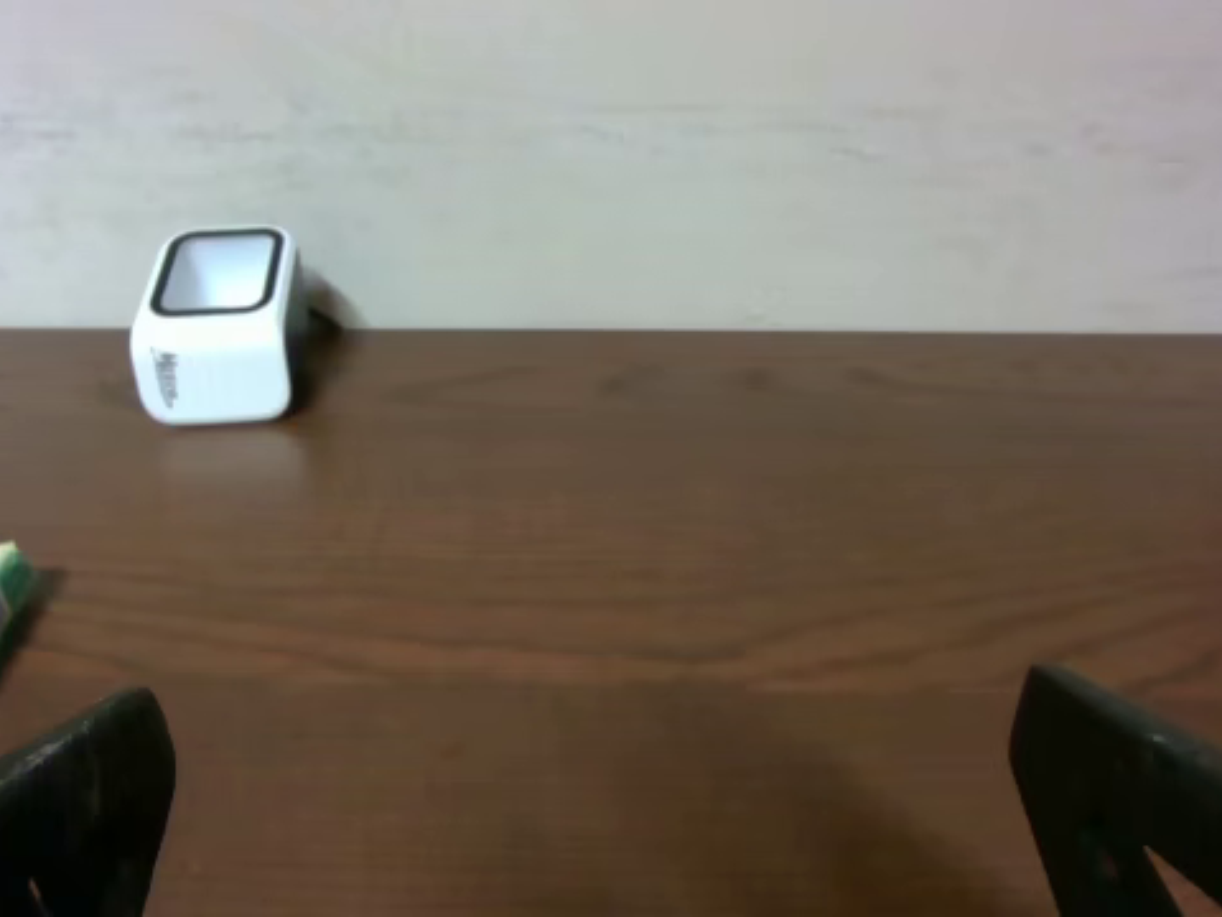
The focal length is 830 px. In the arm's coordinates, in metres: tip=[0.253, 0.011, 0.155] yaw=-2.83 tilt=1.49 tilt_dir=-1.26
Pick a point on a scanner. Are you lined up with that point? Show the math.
Scanner: at (220, 324)
Spot straight below the gripper: below the picture
Error right in the picture ≈ -0.206 m
Error up in the picture ≈ 0.379 m
Picture right, in the arm's axes = (cos(yaw), sin(yaw)) = (cos(-2.83), sin(-2.83)) = (-0.952, -0.307)
Picture up, in the arm's axes = (-sin(yaw), cos(yaw)) = (0.307, -0.952)
Move = error right × picture right + error up × picture up = -0.206 × (-0.952, -0.307) + 0.379 × (0.307, -0.952) = (0.312, -0.298) m
Target = tip + move = (0.253, 0.011) + (0.312, -0.298) = (0.565, -0.287) m
Length of the move = √(0.312² + (-0.298)²) = 0.431 m
Lined up (within 0.02 m)? 0.431 ≥ 0.02, so no
